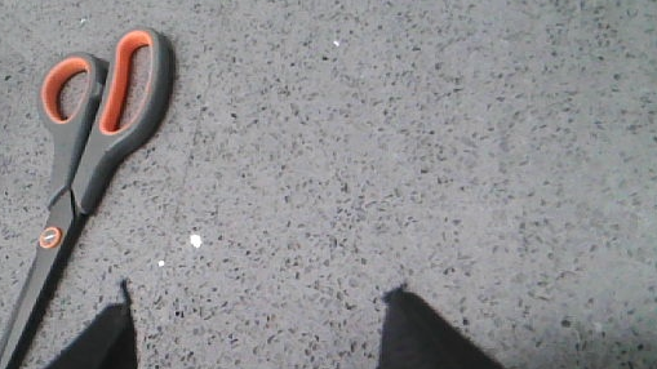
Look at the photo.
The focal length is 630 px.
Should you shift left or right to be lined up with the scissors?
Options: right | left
left

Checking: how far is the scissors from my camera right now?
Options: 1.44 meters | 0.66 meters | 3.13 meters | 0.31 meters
0.31 meters

